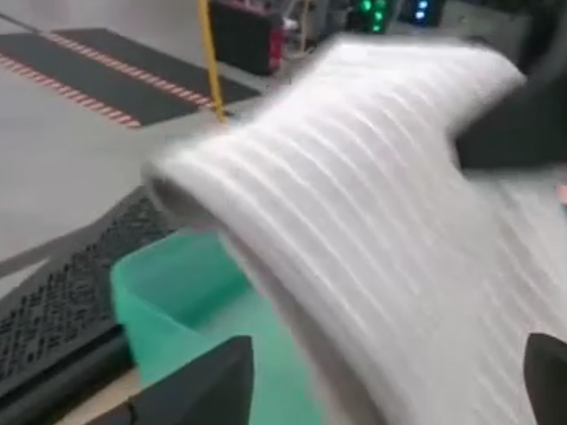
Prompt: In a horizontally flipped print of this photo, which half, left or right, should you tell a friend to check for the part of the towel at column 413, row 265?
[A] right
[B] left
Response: B

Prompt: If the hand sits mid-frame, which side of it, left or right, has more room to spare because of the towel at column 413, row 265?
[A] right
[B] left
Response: B

